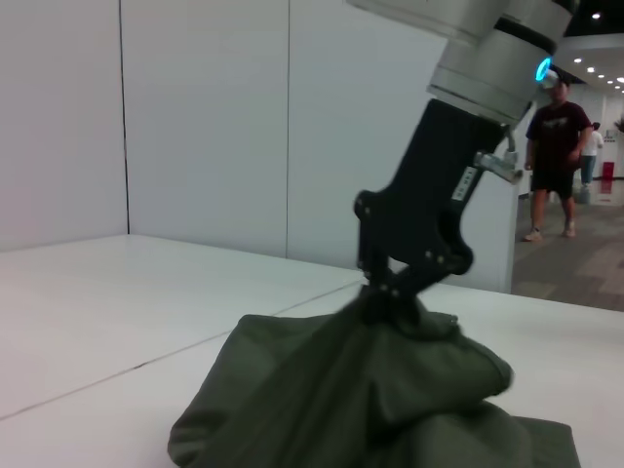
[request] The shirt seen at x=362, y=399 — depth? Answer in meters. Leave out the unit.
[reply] 0.341
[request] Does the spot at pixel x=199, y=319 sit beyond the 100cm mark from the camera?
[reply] No.
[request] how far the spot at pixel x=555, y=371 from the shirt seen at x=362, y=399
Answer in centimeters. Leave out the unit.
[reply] 29.9
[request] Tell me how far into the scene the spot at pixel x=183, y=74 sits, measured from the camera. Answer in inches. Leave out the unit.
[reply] 44.7
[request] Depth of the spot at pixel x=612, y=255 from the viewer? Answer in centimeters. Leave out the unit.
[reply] 458.9
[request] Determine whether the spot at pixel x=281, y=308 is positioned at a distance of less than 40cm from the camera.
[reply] No.
